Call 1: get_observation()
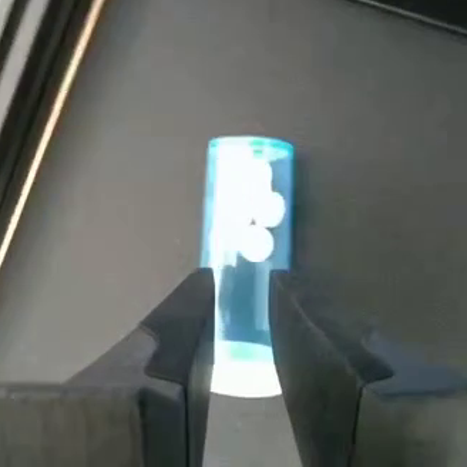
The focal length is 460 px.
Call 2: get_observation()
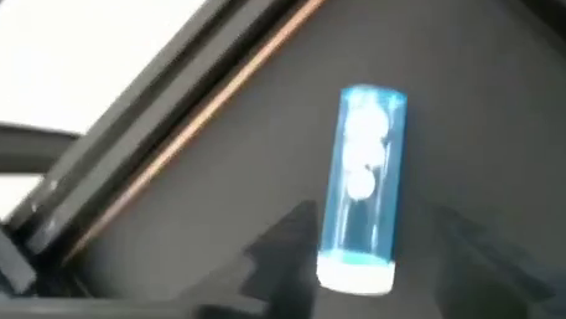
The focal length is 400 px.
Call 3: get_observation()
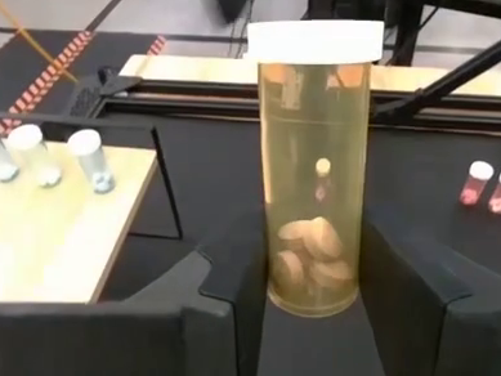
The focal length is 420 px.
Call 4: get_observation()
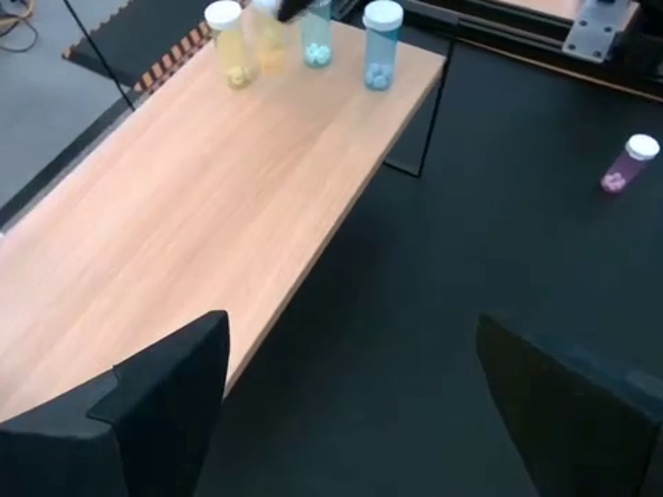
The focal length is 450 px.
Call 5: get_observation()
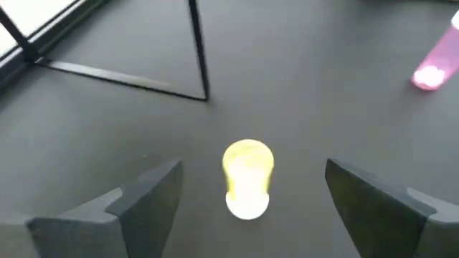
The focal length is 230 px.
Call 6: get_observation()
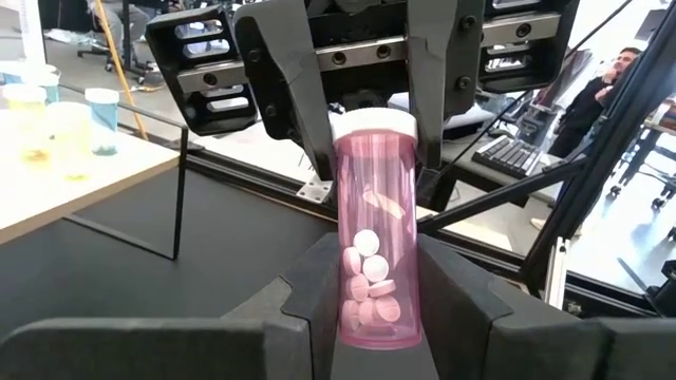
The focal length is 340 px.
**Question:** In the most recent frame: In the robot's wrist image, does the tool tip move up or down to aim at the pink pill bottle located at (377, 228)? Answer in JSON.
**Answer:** {"estimate": "up"}

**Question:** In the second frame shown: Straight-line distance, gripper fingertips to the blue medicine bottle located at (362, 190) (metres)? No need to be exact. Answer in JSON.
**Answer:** {"estimate_m": 0.02}

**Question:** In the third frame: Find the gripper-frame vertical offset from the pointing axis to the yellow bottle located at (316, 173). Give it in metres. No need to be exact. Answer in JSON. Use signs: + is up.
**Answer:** {"up_m": 0.02}

